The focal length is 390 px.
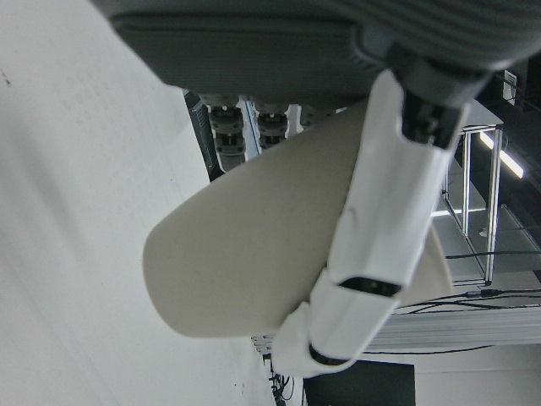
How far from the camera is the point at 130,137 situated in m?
0.440

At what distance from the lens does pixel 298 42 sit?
76 millimetres

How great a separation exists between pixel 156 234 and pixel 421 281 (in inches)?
3.29

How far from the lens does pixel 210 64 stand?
0.275ft

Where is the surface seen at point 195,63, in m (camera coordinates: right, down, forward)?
(-0.016, -0.030, 0.084)

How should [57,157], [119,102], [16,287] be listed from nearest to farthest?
[16,287] < [57,157] < [119,102]

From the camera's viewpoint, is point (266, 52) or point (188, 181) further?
point (188, 181)

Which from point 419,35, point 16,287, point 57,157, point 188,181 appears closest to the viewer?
point 419,35

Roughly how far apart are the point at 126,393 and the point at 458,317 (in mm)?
565

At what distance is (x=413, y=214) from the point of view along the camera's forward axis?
0.264 ft

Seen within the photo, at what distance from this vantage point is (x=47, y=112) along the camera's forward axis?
32.4 cm

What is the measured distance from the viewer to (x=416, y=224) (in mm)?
82

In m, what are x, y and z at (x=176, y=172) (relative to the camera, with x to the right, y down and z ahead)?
(-0.133, -0.041, 0.544)

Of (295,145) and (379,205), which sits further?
(295,145)

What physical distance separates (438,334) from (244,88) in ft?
2.392

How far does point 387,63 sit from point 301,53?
0.056ft

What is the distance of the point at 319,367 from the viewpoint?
10.7 cm

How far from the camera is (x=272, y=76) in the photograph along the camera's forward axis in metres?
0.086

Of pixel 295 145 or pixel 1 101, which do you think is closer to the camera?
pixel 295 145

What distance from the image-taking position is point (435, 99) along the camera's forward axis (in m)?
0.072

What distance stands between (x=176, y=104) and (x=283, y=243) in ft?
1.648

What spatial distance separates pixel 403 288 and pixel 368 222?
18mm

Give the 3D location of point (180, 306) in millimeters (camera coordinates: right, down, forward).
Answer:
(-30, 34, 126)
